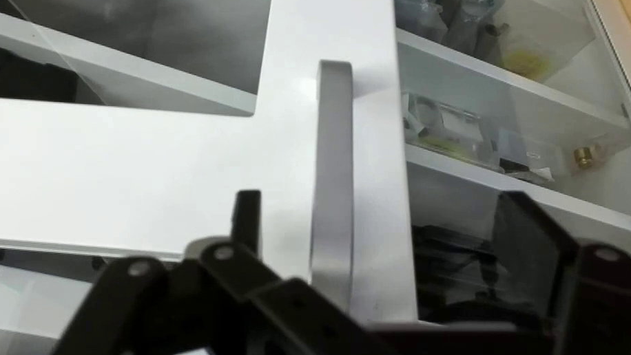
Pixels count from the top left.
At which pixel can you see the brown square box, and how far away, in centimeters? No brown square box in view.
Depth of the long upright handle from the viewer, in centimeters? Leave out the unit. 16.5
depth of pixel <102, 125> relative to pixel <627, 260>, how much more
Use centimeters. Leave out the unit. 8.1
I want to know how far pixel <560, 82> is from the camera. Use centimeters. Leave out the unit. 104.4
